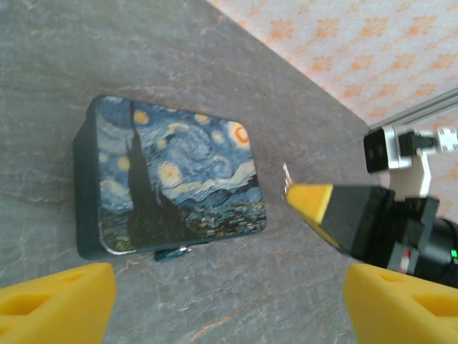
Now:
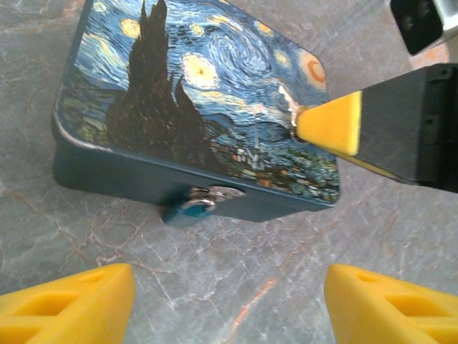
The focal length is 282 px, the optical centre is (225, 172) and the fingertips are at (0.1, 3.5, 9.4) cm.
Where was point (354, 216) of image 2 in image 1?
[302, 295]
